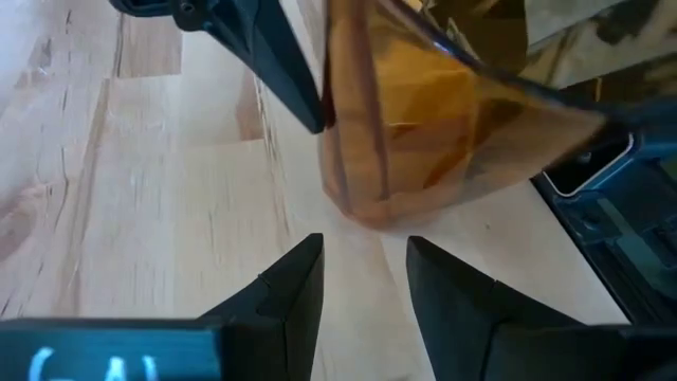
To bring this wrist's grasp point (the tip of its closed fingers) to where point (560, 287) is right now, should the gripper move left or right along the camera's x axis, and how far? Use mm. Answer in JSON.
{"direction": "right", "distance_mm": 90}

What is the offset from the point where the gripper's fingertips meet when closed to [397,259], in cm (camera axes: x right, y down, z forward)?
(1.5, 1.1, 4.7)

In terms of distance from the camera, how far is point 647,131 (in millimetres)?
138

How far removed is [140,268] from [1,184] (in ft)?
0.278

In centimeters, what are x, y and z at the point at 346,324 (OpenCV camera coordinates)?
(0.2, 5.3, 13.8)

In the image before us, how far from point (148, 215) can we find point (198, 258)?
34mm

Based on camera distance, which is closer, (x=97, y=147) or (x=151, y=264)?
(x=151, y=264)

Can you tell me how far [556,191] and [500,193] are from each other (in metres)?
0.026

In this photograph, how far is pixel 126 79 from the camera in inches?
8.27

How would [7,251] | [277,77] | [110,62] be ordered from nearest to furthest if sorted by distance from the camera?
[277,77] < [7,251] < [110,62]

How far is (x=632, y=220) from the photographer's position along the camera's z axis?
0.536 feet

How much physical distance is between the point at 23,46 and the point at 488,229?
30.4 centimetres

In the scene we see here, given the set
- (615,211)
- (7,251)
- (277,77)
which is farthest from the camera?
(615,211)

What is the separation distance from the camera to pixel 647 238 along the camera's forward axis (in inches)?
6.26

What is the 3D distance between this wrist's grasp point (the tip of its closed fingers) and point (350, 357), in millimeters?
49

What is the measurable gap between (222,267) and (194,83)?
0.128 m

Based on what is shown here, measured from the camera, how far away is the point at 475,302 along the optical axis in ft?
0.217

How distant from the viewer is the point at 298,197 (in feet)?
0.562

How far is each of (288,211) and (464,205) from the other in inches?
3.57

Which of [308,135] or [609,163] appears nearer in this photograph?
[609,163]

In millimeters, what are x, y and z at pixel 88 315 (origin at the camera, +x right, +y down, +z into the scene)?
(-97, 47, 130)

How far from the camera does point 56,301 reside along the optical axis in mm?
132

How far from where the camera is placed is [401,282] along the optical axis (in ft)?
0.494

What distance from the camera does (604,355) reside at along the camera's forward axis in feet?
0.127

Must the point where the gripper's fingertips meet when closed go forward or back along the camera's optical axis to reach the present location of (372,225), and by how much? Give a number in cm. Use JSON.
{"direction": "forward", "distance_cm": 5.6}

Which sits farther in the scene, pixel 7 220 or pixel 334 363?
pixel 7 220

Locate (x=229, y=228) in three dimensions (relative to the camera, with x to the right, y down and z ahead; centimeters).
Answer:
(-5.2, 1.6, 15.8)
